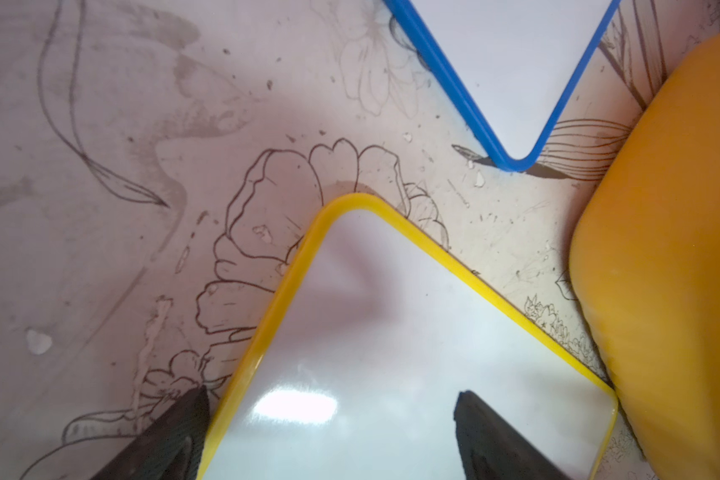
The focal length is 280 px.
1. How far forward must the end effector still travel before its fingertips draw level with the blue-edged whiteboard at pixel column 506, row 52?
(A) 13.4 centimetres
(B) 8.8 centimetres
(B)
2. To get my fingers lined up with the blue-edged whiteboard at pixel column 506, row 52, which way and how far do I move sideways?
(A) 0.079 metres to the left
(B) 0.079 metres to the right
(B)
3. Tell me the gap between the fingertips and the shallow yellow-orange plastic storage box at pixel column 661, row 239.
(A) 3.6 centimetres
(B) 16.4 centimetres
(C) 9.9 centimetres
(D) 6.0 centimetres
(B)
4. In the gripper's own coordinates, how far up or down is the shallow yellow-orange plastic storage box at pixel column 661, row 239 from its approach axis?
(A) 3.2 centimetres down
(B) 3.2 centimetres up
(B)
